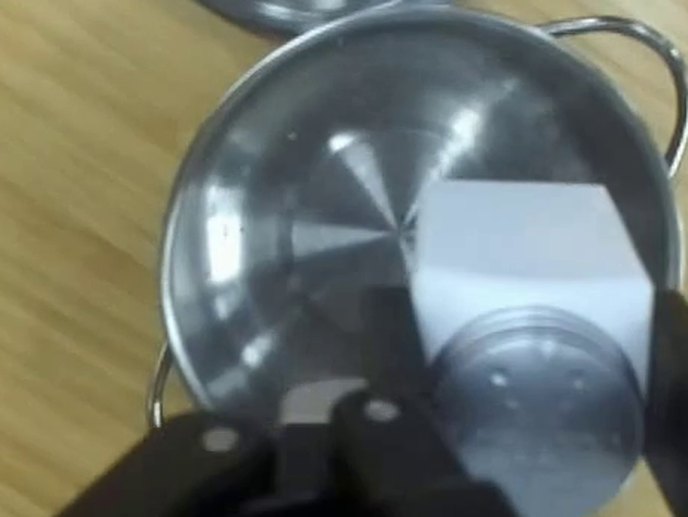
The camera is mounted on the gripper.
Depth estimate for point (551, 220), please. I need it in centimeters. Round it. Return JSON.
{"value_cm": 18}

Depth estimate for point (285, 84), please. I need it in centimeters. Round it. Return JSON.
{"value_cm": 24}

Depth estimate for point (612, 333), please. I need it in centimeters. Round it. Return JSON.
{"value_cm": 16}

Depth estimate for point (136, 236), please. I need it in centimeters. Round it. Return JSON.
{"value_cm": 31}

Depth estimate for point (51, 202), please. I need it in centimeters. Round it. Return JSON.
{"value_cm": 30}

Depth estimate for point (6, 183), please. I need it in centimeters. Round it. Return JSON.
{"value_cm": 30}

